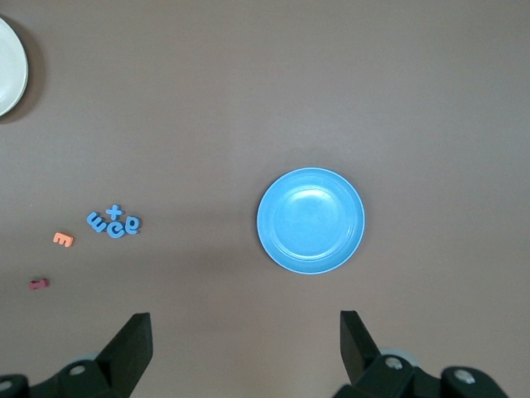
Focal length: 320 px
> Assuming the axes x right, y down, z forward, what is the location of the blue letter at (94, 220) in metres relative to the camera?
(-0.326, 0.038, 0.604)
